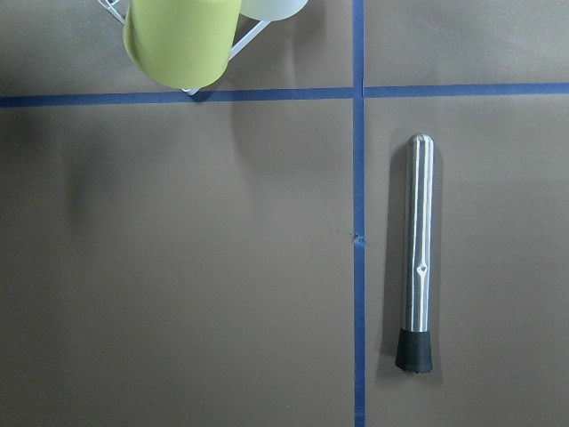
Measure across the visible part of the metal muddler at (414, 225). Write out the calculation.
True span ≈ 20.6 cm
Endpoints: (413, 371), (416, 134)
Span in the image = sqrt((416 - 413)^2 + (371 - 134)^2) = 237 px
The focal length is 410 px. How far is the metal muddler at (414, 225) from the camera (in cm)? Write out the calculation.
Depth = focal length * true span / span in the image = 410 * 20.6 / 237 = 35.6 cm
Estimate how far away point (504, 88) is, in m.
0.37
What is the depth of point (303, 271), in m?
0.39
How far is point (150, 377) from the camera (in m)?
0.40
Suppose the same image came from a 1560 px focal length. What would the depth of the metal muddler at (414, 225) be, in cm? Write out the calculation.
Depth = focal length * true span / span in the image = 1560 * 20.6 / 237 = 135.6 cm
